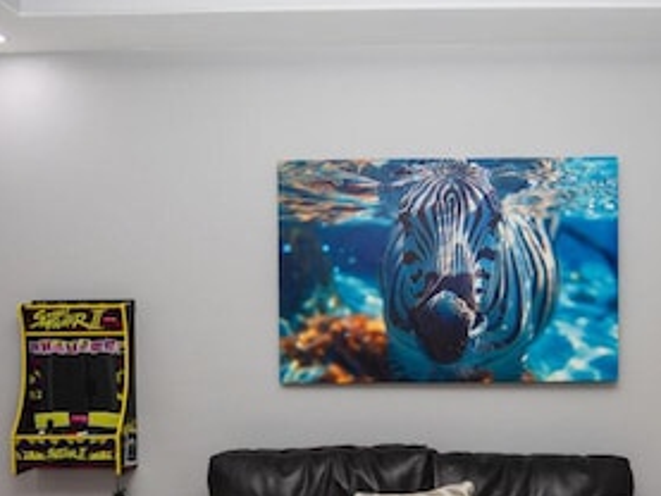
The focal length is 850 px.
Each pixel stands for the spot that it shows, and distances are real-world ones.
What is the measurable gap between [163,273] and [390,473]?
1.39 m

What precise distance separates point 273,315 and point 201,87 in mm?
1072

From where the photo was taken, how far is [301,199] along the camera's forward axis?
386cm

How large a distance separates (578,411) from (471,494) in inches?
29.1

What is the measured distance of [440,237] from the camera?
375 centimetres

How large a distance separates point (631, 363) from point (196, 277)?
200cm

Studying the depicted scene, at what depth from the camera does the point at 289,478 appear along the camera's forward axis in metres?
3.47

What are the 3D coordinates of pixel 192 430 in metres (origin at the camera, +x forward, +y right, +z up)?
(3.88, -0.62, -0.84)

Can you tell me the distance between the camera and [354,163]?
3842 mm

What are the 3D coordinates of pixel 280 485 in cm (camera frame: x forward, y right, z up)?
(346, -21, -98)

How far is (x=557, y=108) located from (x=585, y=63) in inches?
9.3

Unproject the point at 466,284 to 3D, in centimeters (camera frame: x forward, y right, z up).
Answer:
(372, 61, -17)

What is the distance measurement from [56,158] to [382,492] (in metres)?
2.12

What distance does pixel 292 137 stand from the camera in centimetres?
393

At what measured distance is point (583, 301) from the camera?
12.0 feet

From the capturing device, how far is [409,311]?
375cm

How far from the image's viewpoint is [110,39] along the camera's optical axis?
3907 mm

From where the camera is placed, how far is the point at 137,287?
3982mm
